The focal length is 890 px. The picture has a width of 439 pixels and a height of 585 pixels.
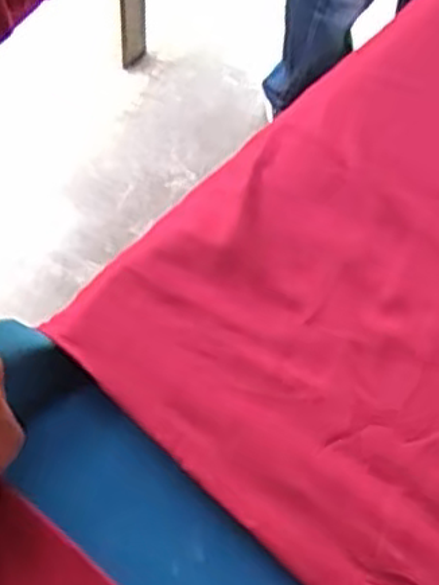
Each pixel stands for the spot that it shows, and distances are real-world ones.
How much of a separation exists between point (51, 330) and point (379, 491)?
19.6 cm

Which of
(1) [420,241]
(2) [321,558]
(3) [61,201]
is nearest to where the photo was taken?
(2) [321,558]

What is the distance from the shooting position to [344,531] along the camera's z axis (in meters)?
0.469

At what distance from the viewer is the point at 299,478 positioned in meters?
0.478

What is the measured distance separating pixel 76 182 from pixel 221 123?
0.303m

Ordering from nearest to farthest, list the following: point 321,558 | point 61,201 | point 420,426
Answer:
point 321,558 → point 420,426 → point 61,201

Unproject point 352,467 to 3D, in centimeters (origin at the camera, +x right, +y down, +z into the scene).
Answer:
(7.0, 9.3, 49.0)

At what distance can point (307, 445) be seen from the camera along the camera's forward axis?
0.490 meters

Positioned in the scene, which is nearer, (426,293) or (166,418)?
(166,418)

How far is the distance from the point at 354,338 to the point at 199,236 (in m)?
0.110

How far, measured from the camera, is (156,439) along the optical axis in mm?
471

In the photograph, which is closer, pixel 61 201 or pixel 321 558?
pixel 321 558

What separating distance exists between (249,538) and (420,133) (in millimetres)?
305

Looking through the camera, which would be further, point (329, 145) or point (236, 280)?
point (329, 145)

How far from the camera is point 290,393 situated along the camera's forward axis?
0.505 metres

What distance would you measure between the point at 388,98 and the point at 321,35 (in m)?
0.848

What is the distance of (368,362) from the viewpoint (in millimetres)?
524

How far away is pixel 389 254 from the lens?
0.561 metres

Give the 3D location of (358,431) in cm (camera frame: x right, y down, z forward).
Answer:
(7.5, 7.5, 50.0)

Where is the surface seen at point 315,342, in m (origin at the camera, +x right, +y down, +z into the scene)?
(0.055, 0.028, 0.525)

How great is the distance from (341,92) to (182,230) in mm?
175

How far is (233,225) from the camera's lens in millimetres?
556

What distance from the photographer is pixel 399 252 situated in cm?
56.3
